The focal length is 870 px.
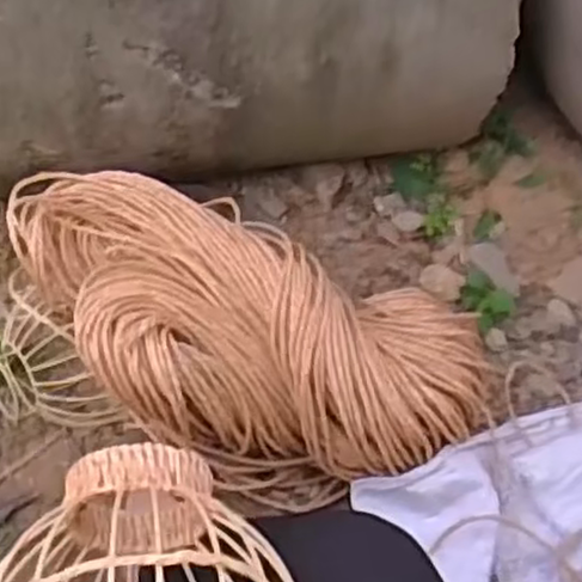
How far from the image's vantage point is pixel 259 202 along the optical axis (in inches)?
49.80

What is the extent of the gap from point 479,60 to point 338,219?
30.8 centimetres

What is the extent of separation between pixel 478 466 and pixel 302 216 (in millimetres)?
469

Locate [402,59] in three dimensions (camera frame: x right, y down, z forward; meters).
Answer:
(0.131, -0.275, 1.029)

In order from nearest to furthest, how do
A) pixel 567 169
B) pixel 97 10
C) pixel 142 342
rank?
pixel 142 342 < pixel 97 10 < pixel 567 169

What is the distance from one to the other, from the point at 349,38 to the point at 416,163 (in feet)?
1.090

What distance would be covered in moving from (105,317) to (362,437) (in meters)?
0.284

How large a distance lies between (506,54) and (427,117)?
5.06 inches

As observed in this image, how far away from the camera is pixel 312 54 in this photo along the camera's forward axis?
996 millimetres

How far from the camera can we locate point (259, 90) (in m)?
1.015

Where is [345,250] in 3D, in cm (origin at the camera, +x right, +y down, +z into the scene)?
(7.7, -5.8, 122.8)

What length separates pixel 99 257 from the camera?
86.8 centimetres

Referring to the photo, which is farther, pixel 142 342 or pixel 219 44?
pixel 219 44

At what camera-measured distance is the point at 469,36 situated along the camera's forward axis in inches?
40.51

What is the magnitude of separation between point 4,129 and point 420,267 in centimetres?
59.8

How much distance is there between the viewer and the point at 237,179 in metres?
1.277

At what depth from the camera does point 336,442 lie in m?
0.884

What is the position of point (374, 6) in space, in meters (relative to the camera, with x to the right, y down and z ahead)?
(0.094, -0.320, 0.973)

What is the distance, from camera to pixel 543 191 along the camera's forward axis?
133.7 cm

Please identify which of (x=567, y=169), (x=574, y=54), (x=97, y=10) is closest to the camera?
(x=97, y=10)

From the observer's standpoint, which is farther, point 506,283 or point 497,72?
point 506,283

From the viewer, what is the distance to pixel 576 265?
1.213 m

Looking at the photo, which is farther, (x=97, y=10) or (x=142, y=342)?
(x=97, y=10)
